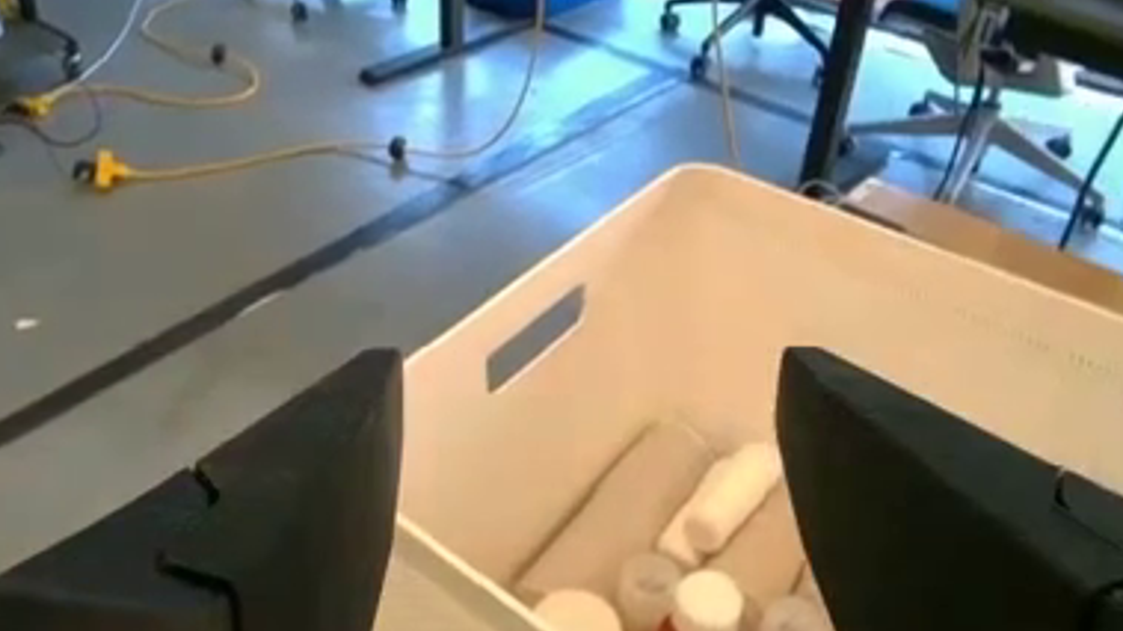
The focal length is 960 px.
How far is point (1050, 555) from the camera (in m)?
0.06
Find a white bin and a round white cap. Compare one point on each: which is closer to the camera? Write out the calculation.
White bin: at (727, 271), depth: about 56.1 cm
Round white cap: at (706, 602), depth: about 45.1 cm
Comparison: 45.1 < 56.1
Closer to the camera: round white cap
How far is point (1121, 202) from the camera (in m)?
2.49
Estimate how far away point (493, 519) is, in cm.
50.6
